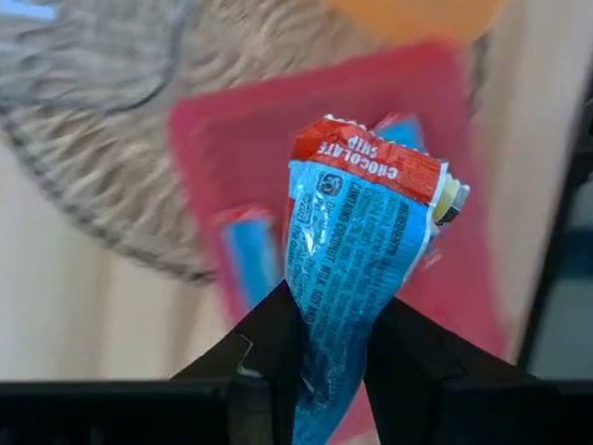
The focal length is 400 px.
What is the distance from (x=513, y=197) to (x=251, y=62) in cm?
24.9

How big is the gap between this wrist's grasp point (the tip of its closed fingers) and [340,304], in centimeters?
2.8

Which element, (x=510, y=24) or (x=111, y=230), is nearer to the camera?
(x=111, y=230)

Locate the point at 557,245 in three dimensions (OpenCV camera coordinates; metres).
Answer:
(0.239, 0.021, 0.365)

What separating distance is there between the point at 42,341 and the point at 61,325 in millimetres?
19

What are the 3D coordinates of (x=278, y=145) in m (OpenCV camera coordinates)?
(-0.014, -0.059, 0.305)

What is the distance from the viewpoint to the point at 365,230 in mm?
78

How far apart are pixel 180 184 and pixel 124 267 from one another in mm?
78

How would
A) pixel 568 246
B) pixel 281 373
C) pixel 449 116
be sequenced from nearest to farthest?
1. pixel 281 373
2. pixel 449 116
3. pixel 568 246

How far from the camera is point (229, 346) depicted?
68mm

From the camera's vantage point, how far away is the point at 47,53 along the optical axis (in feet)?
0.886

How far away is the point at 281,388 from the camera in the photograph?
0.055 m

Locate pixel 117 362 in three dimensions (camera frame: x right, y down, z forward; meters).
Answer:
(-0.143, 0.112, 0.316)

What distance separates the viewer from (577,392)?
0.035 m

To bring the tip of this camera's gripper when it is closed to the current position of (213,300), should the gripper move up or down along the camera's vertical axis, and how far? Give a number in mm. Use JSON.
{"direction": "down", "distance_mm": 43}

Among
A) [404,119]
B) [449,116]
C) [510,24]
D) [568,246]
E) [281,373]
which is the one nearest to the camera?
[281,373]

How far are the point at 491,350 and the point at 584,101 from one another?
228 mm

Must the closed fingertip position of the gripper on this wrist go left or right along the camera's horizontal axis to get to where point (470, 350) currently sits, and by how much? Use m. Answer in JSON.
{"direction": "right", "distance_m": 0.021}

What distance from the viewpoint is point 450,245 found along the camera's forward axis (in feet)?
1.033

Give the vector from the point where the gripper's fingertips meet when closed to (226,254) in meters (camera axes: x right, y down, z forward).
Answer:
(-0.060, 0.003, 0.186)

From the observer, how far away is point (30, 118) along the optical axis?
0.900ft

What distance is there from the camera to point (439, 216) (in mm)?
82

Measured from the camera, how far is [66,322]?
304 mm

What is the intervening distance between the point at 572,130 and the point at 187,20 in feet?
1.088

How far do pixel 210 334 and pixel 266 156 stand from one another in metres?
0.150

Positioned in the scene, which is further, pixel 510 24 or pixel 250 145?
pixel 510 24

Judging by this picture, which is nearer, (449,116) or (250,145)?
(449,116)
